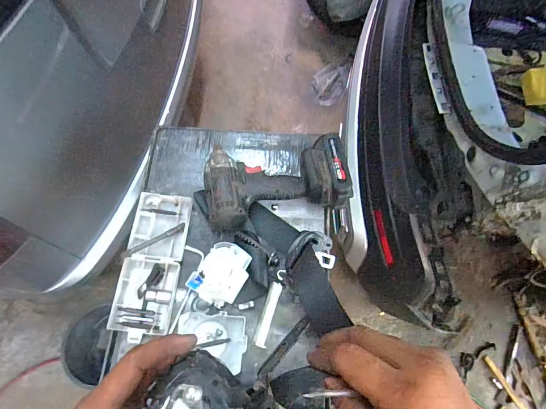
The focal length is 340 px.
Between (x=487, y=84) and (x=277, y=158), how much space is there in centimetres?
67.1

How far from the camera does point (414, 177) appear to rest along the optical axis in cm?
100.5

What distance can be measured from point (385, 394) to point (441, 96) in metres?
0.91

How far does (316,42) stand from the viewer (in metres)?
2.01

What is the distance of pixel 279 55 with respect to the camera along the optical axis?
1.96m

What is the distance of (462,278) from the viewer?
1.39m

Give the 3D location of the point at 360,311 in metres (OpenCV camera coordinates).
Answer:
(0.339, 0.415, 1.322)

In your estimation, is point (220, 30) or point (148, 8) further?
point (220, 30)

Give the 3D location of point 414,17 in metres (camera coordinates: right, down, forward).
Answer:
(0.464, -0.615, 1.124)

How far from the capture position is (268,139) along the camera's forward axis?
0.64 meters

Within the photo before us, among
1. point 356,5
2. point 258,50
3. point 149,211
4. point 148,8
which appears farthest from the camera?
point 258,50

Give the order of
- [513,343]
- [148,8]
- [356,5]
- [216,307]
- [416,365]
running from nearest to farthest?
[416,365], [216,307], [148,8], [513,343], [356,5]

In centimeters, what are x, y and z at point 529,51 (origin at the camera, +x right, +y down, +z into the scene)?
(86.9, -52.0, 116.8)

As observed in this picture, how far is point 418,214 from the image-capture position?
3.166ft

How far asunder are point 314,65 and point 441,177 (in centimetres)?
117.5

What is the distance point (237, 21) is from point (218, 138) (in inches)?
69.33

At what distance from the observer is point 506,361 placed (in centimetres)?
129.1

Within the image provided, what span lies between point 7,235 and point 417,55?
1.24 metres

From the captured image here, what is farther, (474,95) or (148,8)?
(148,8)

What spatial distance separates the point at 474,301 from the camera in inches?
53.53

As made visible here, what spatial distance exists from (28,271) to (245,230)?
1.21 meters

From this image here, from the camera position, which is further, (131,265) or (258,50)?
(258,50)

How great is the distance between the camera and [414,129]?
1101mm
